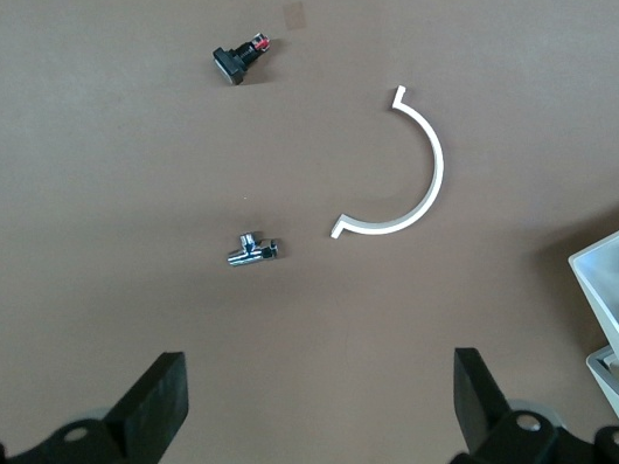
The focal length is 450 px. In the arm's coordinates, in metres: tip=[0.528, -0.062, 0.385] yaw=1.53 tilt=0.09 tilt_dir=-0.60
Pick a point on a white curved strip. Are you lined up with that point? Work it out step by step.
White curved strip: at (346, 223)
Where the gripper would land: (357, 188)
Offset right in the picture ≈ -0.014 m
Offset up in the picture ≈ -0.041 m
Picture right, in the arm's axes = (cos(yaw), sin(yaw)) = (cos(1.53), sin(1.53)) = (0.041, 0.999)
Picture up, in the arm's axes = (-sin(yaw), cos(yaw)) = (-0.999, 0.041)
Move = offset right × picture right + offset up × picture up = -0.014 × (0.041, 0.999) + (-0.041) × (-0.999, 0.041) = (0.040, -0.016) m
New position = tip + move = (0.528, -0.062) + (0.040, -0.016) = (0.568, -0.078) m
Length of the move = √(0.040² + (-0.016)²) = 0.043 m
Lined up (within 0.02 m)? 0.043 ≥ 0.02, so no
